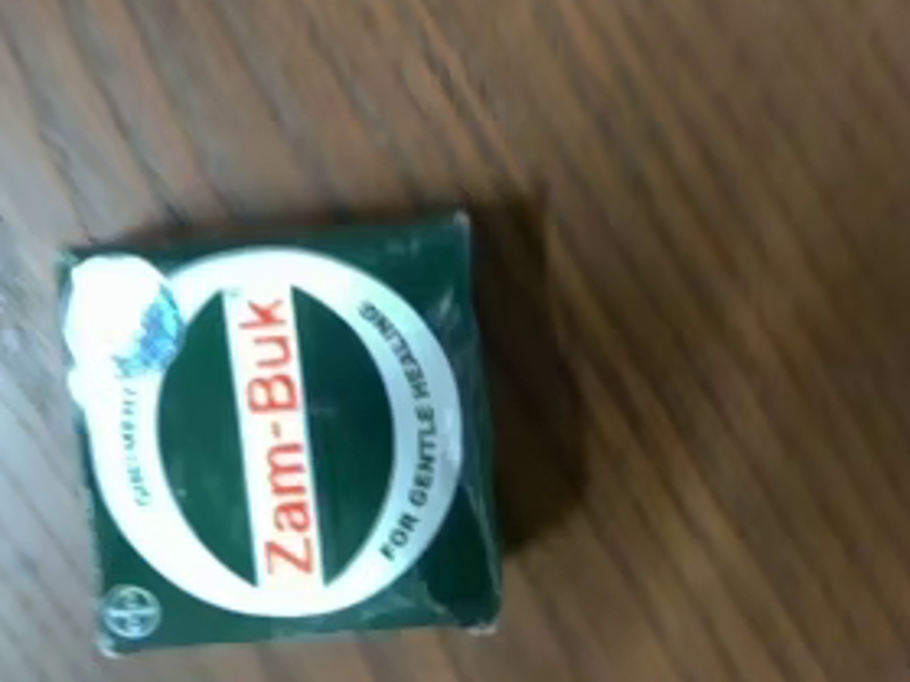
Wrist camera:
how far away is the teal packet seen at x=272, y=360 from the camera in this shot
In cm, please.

15.4

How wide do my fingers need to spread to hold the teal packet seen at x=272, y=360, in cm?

6.0

